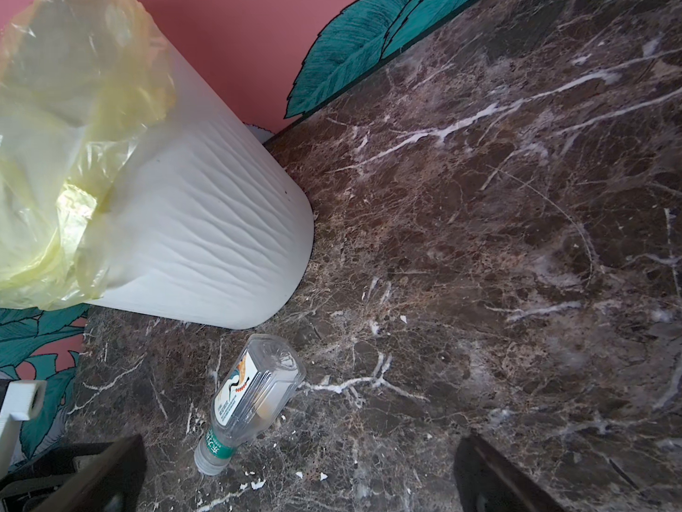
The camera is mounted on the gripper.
### Distance of pixel (x=541, y=273) from the lens?
27.4 cm

### does the camera sit more than 70 cm from pixel (x=480, y=153)
No

### Who's closer to the camera, pixel (x=474, y=153) or the bottle at (x=254, y=401)?
The bottle at (x=254, y=401)

### How far into the scene is pixel (x=162, y=20), counting from the camera?
39.2 cm

### Tell me if pixel (x=260, y=226) is farther away than pixel (x=280, y=169).
No

### How far away from the viewer does pixel (x=574, y=492) sit?
21.9 cm

